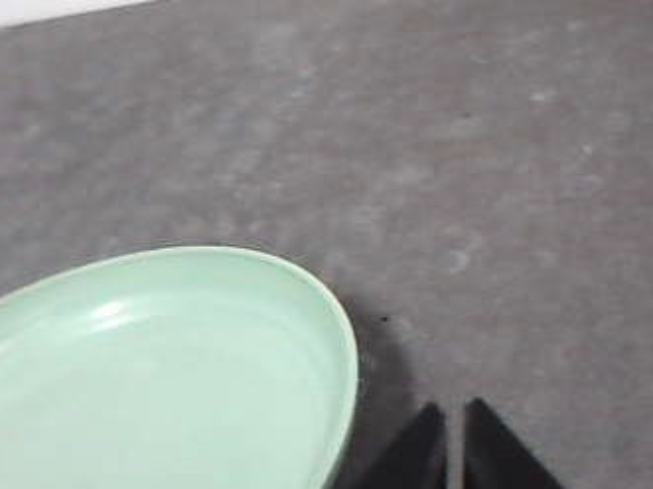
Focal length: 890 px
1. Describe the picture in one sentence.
A shallow, pale green dish sits on a mottled grey surface, with two dark gripper tips visible at the bottom edge.
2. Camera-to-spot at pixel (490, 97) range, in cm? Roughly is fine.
46 centimeters
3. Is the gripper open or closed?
It is nearly closed, with only a narrow gap between its tips.
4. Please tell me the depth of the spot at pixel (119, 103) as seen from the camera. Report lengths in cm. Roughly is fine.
60 centimeters
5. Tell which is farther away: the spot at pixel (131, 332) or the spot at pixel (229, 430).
the spot at pixel (131, 332)
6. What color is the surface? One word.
Grey
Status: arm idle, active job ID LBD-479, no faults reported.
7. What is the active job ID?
The active job ID is LBD-479.
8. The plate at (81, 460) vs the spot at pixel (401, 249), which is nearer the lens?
the plate at (81, 460)
